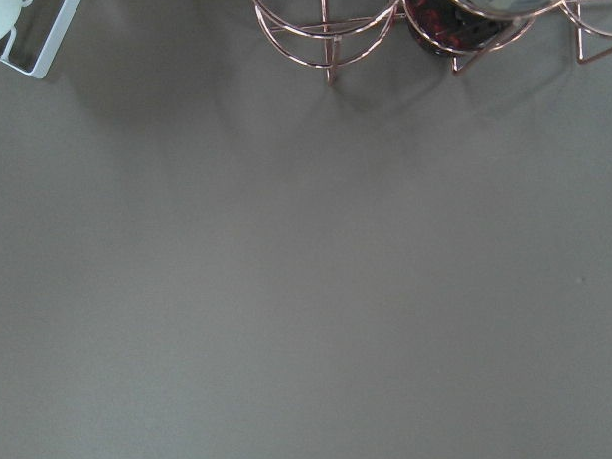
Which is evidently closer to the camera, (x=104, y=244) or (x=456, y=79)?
(x=456, y=79)

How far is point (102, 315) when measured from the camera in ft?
1.206

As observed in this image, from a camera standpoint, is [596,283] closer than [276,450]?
Yes

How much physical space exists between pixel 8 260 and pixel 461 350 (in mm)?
363

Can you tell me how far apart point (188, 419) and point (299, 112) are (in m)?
0.258

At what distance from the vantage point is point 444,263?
34.7cm

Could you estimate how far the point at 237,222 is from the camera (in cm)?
35.3

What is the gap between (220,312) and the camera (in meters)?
0.361

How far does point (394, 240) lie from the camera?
13.68 inches

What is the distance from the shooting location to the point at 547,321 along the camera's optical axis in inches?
13.63

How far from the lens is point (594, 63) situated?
327 millimetres

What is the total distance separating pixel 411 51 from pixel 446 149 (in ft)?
0.246

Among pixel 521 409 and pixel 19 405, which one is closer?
pixel 521 409

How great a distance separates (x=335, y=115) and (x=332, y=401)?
22.0 cm

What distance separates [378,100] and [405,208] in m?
0.081

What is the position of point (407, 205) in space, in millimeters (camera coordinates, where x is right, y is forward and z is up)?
(76, 344, 18)

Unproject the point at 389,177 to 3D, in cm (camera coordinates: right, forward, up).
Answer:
(6.2, 34.3, 3.9)

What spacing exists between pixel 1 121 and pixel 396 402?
0.377 metres

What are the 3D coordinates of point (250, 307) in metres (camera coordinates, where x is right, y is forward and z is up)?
(-0.043, 0.359, -0.061)

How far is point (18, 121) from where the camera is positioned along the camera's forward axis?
1.169 feet

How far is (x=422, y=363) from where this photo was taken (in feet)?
1.164
